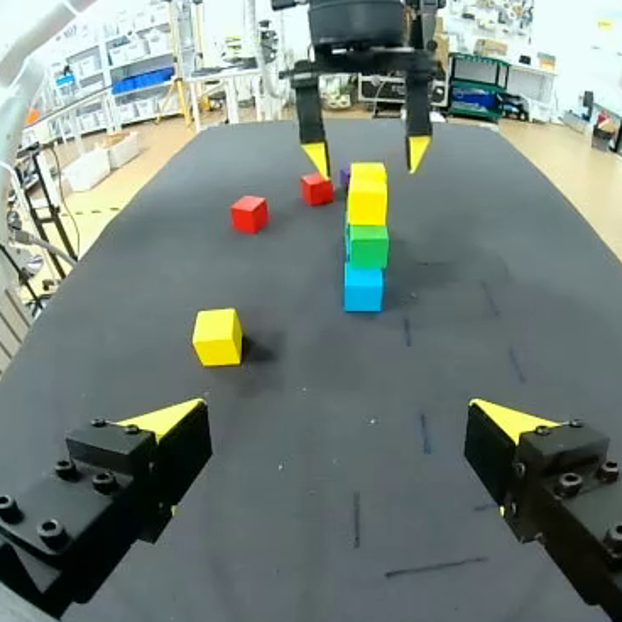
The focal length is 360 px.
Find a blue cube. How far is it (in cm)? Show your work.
Location: (364, 284)
Endpoints: (364, 269), (364, 311)
Size in pixels = 311 - 269 = 42 px
Real size: about 3.5 cm
Depth = focal length * real size / size in pixels = 360 * 3.5 / 42 = 30.0 cm
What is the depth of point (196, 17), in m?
3.063
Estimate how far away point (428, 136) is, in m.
0.288
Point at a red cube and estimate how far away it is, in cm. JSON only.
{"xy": [250, 208], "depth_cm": 37.4}
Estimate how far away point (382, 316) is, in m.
0.293
